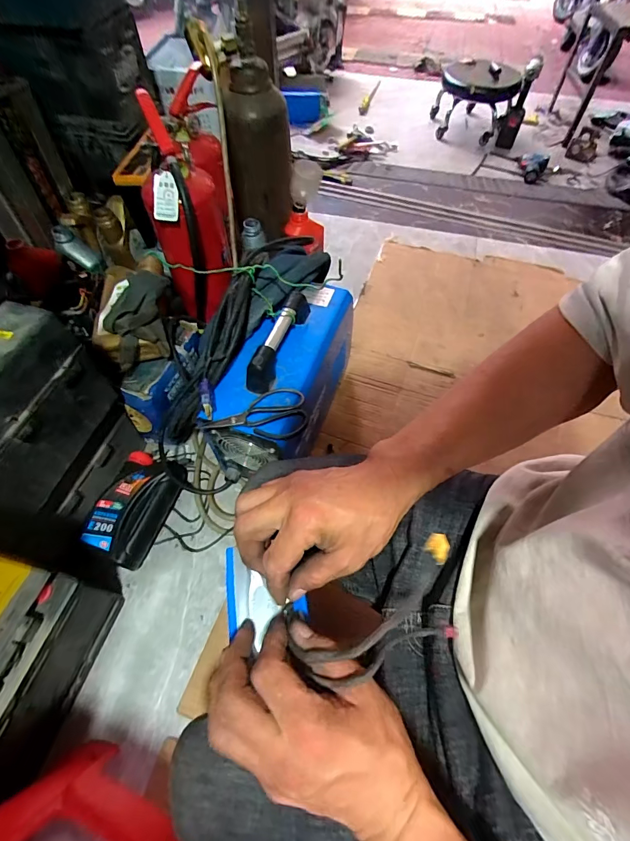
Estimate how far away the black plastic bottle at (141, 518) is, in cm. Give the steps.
Endpoints: (172, 460), (116, 564)
Actual span ≈ 22.9 cm
Span in pixels = √((172 - 116)² + (564 - 460)²) = 118 px
Focal length ≈ 390 px
Depth = focal length · actual span / span in pixels = 390 · 22.9 / 118 = 75.7 cm
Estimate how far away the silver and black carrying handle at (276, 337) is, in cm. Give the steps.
Endpoints: (302, 292), (251, 392)
Actual span ≈ 18.7 cm
Span in pixels = √((302 - 251)² + (392 - 292)²) = 112 px
Depth = focal length · actual span / span in pixels = 390 · 18.7 / 112 = 65.1 cm
